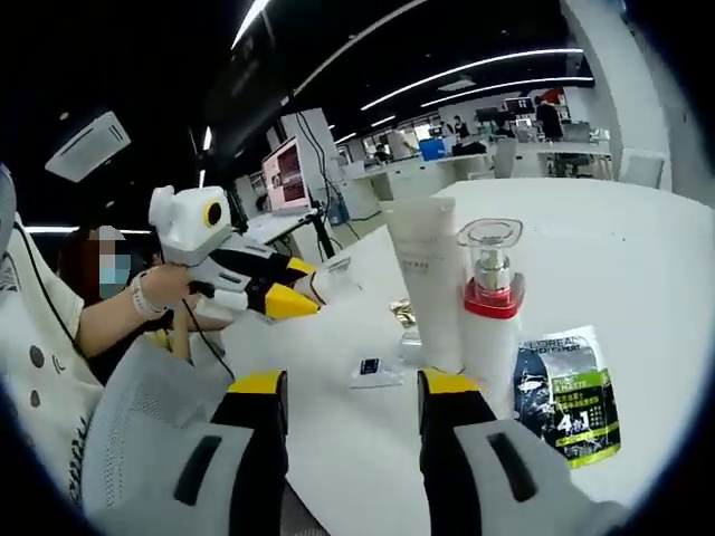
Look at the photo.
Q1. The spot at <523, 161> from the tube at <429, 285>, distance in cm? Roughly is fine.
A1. Roughly 219 cm.

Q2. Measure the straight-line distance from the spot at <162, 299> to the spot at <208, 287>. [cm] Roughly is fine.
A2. Roughly 9 cm.

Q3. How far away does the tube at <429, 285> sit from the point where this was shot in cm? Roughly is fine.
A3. Roughly 16 cm.

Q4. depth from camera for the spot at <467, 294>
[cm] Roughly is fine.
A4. Roughly 14 cm.

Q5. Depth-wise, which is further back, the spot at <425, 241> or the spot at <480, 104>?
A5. The spot at <480, 104>.

